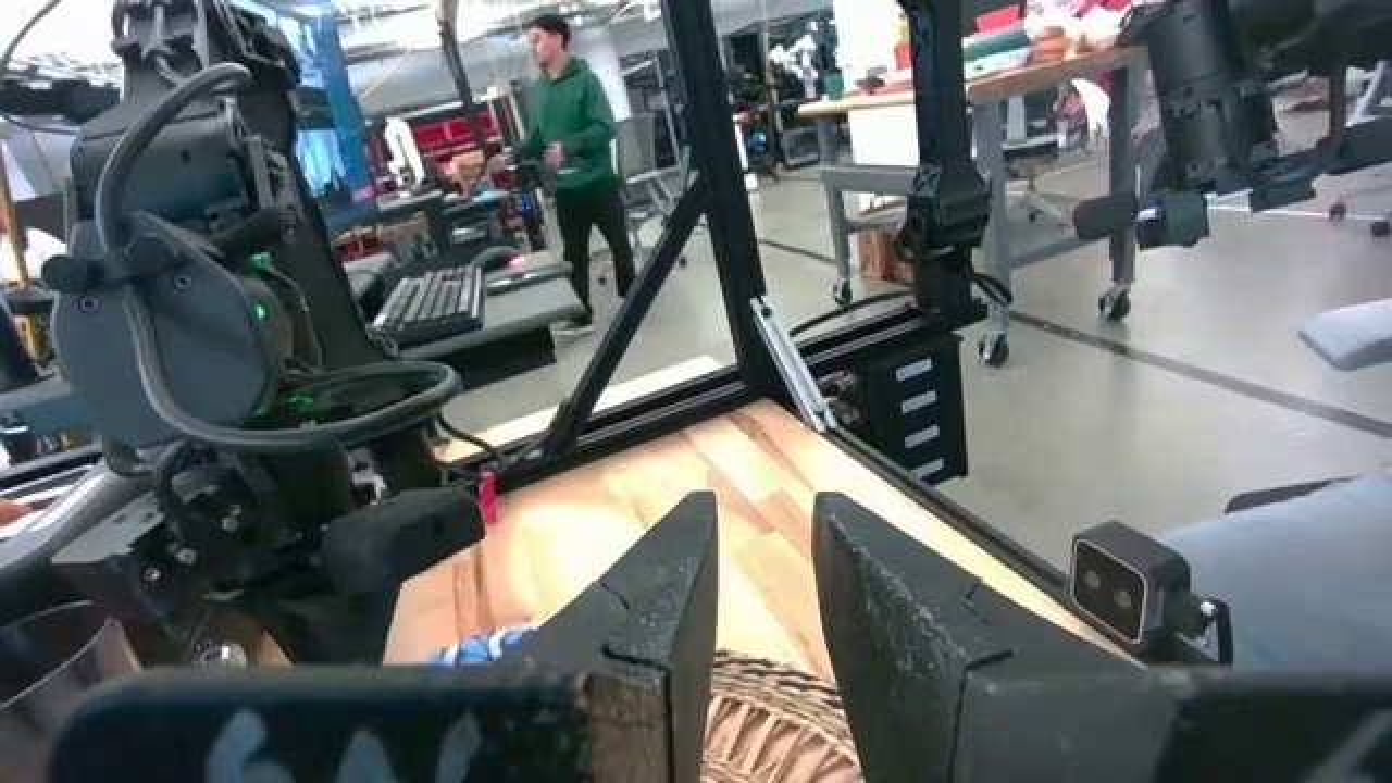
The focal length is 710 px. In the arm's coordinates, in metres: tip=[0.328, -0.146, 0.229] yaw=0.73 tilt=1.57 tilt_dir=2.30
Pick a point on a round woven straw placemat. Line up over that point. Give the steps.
Round woven straw placemat: at (775, 718)
Spot straight below the gripper: below the image
Gap right in the image ≈ -0.018 m
Gap up in the image ≈ 0.184 m
Image right, in the arm's axes = (cos(yaw), sin(yaw)) = (cos(0.73), sin(0.73)) = (0.745, 0.667)
Image up, in the arm's axes = (-sin(yaw), cos(yaw)) = (-0.667, 0.745)
Move = gap right · image right + gap up · image up = -0.018 · (0.745, 0.667) + 0.184 · (-0.667, 0.745) = (-0.136, 0.125) m
Target = tip + move = (0.328, -0.146) + (-0.136, 0.125) = (0.192, -0.021) m
Length of the move = √((-0.136)² + 0.125²) = 0.185 m
Already lined up (within 0.02 m)? 0.185 ≥ 0.02, so no
